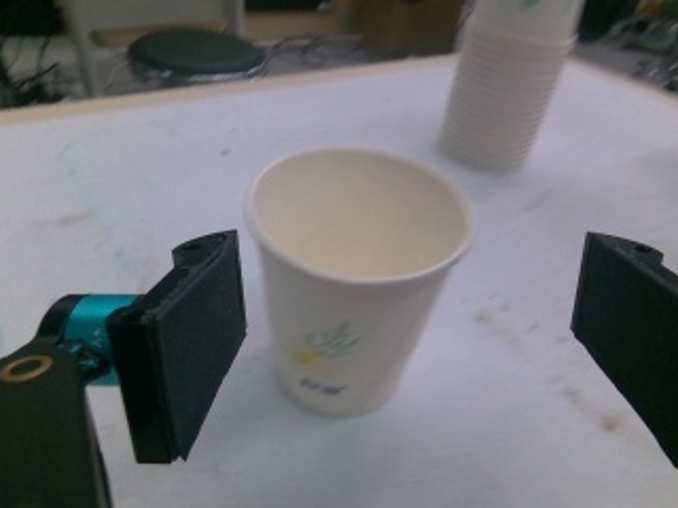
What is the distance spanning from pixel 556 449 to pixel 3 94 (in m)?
1.666

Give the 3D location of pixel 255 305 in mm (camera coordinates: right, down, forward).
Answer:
(-38, 24, 216)

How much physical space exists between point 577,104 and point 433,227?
0.414 m

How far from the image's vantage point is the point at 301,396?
17.4 centimetres

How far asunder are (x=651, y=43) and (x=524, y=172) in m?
3.762

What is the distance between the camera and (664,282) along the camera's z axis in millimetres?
75

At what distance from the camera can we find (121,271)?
22.5cm

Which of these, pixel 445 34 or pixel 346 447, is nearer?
pixel 346 447

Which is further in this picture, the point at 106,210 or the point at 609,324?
the point at 106,210

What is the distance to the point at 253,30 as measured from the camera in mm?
2486

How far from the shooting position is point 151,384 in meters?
0.071

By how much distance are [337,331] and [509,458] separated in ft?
0.286

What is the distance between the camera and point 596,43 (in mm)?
3225

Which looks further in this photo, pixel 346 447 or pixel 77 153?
pixel 77 153

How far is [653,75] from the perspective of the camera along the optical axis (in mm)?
2608

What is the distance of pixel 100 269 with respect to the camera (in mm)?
225

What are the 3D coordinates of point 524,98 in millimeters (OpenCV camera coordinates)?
(126, -106, 303)
